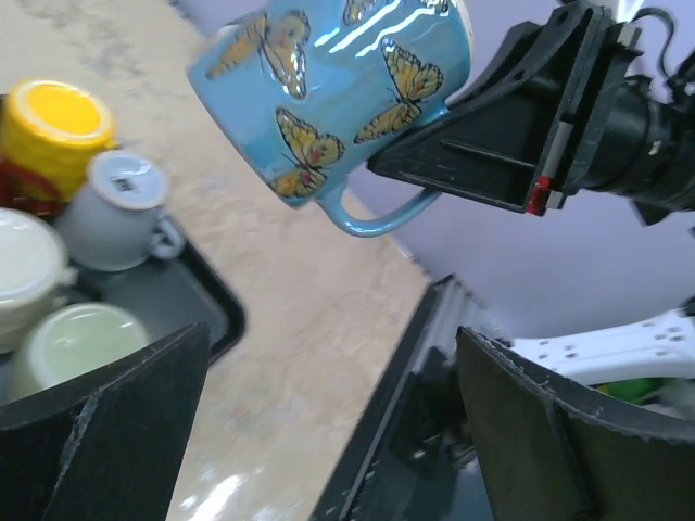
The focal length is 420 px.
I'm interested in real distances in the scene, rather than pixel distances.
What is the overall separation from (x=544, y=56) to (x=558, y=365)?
37.2 centimetres

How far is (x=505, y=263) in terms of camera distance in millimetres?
766

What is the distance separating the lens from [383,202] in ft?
2.59

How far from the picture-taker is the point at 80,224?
38.4 cm

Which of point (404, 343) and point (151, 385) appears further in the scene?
point (404, 343)

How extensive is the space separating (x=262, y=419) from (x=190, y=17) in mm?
727

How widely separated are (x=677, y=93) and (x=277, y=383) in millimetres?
426

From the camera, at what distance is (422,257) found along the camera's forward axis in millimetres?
828

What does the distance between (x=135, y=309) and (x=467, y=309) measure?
567mm

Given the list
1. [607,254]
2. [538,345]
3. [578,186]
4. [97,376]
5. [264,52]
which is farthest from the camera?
[607,254]

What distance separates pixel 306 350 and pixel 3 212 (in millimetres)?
327

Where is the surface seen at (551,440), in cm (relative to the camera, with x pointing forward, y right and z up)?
(8.0, 3.7, -3.3)

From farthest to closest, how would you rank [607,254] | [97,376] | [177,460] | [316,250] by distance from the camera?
[607,254] > [316,250] > [177,460] > [97,376]

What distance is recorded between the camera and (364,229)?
235 mm

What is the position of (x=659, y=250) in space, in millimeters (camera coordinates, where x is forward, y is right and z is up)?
(654, 477, 22)

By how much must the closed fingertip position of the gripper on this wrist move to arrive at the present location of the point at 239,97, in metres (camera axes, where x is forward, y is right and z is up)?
(0.027, -0.040, 0.094)

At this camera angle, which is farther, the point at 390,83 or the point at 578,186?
the point at 578,186

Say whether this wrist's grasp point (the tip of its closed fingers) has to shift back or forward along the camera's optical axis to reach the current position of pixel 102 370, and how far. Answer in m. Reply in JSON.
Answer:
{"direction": "back", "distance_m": 0.052}

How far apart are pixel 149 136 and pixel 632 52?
529mm

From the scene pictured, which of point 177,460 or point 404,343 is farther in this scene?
point 404,343

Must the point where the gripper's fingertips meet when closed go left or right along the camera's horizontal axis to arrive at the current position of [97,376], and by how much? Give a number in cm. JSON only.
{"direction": "left", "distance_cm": 4.9}

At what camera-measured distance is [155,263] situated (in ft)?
1.50

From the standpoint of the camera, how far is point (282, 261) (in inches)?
22.67

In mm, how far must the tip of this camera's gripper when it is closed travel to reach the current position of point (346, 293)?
473

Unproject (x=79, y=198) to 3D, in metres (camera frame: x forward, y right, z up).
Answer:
(0.379, -0.248, 0.060)

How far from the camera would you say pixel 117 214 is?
14.51 inches

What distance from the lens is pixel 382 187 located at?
0.78 meters
